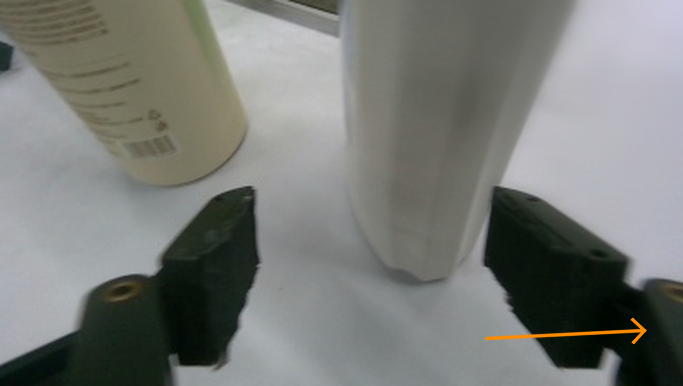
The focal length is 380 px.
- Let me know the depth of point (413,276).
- About 16.8 cm.
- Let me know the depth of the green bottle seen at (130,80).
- About 15.2 cm.
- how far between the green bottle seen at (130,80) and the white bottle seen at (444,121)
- About 12.8 cm.
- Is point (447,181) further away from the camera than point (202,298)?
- Yes.
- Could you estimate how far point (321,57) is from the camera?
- About 26.7 cm.
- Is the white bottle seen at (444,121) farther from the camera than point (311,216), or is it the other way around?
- Point (311,216).
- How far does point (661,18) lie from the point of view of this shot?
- About 26.2 cm.
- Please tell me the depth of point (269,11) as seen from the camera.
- About 31.0 cm.
